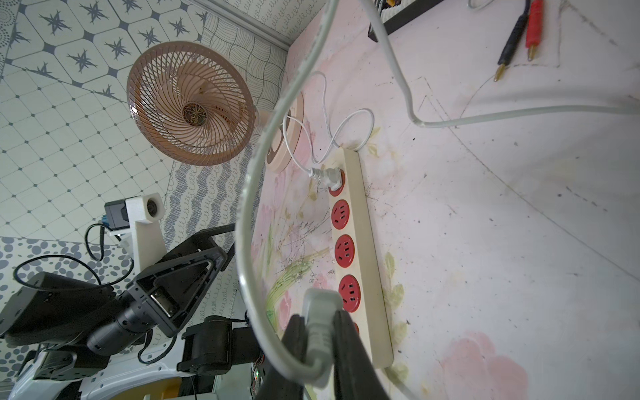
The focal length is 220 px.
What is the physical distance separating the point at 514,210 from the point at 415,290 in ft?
0.350

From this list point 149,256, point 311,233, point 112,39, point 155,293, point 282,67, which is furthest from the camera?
point 282,67

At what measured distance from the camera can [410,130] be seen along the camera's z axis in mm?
259

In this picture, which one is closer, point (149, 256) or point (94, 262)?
point (149, 256)

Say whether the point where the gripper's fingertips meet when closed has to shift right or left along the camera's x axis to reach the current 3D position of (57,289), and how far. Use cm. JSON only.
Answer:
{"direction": "left", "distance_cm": 26.2}

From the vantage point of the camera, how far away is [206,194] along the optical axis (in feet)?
2.296

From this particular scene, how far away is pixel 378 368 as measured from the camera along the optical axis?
21.5 cm

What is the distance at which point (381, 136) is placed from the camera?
30.0 cm

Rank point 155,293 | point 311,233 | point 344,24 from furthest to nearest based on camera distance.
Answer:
point 344,24 → point 311,233 → point 155,293

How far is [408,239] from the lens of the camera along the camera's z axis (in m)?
0.237

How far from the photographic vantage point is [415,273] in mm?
222

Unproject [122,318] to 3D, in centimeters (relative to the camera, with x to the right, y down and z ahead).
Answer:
(-22.5, 13.3, 25.9)

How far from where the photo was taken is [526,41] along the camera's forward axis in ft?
0.561

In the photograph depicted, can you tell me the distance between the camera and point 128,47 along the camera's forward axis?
0.578 m

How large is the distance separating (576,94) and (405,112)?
0.469 feet

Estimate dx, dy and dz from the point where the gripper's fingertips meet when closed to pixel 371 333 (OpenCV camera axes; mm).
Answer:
(55, 78, 129)

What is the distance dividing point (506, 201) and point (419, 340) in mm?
136

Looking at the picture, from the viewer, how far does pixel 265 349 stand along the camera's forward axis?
68 millimetres

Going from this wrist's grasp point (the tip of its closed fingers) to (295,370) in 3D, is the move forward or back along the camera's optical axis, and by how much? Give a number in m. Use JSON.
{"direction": "back", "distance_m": 0.031}

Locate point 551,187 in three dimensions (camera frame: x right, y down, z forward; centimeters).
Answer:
(15.8, -0.5, 15.0)

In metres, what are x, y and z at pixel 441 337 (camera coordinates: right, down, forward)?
(0.108, 0.114, 0.192)

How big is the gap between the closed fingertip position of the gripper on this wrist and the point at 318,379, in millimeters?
28

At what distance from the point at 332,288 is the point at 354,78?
1.041 ft

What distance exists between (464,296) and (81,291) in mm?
380

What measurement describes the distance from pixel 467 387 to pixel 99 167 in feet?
2.650

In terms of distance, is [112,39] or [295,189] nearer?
[295,189]

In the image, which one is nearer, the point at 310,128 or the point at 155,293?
the point at 155,293
